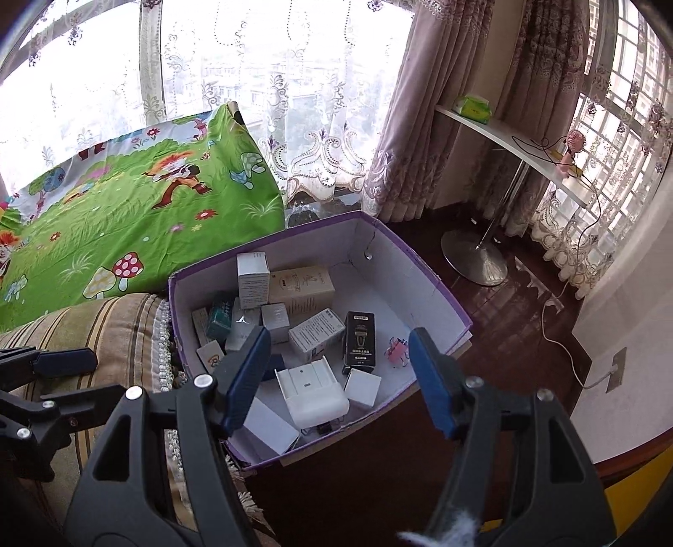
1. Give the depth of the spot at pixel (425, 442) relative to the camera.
675 mm.
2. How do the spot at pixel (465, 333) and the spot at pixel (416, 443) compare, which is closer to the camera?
The spot at pixel (465, 333).
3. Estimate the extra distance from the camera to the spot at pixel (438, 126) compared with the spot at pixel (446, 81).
181 mm.
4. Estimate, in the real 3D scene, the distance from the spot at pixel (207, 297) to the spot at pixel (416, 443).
779 mm.
